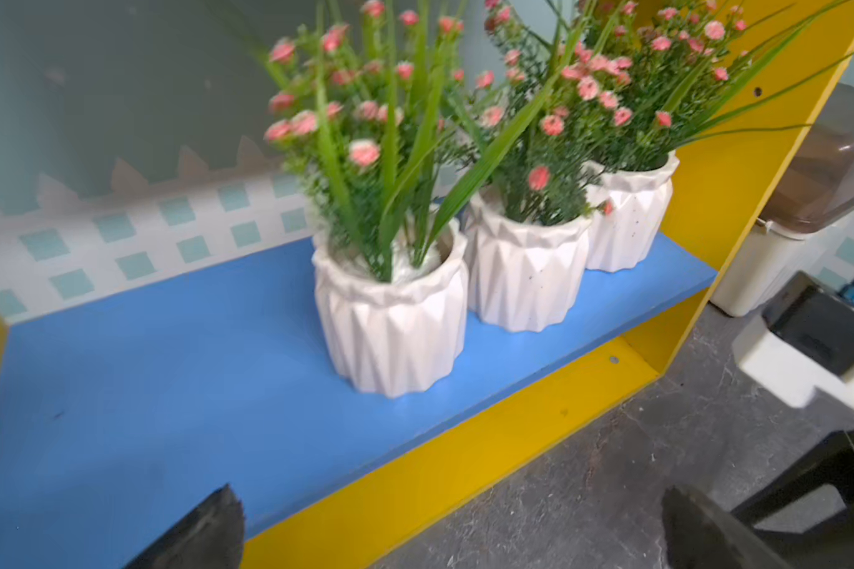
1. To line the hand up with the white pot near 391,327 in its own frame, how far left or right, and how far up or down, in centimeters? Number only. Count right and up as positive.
(-3.0, -3.1)
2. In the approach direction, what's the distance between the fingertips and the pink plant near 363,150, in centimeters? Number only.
10.0
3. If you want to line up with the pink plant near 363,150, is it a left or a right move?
left
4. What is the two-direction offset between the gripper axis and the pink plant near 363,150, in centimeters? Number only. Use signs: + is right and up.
(-3.3, 5.7)
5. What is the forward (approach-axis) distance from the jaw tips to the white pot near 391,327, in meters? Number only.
0.121
